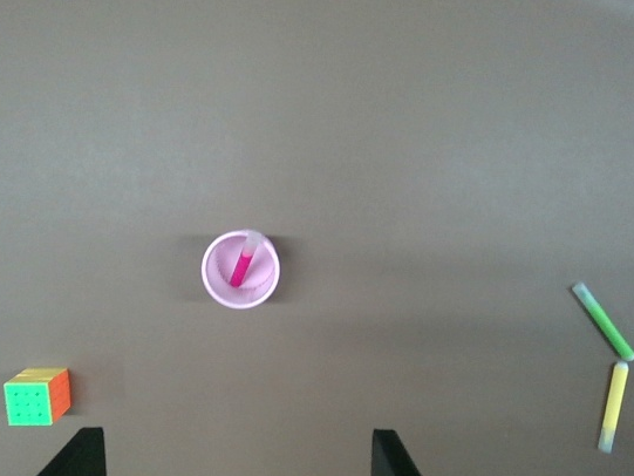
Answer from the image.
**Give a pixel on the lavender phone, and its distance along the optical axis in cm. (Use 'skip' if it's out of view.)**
skip

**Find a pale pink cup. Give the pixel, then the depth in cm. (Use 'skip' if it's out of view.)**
239,270, 57.2 cm

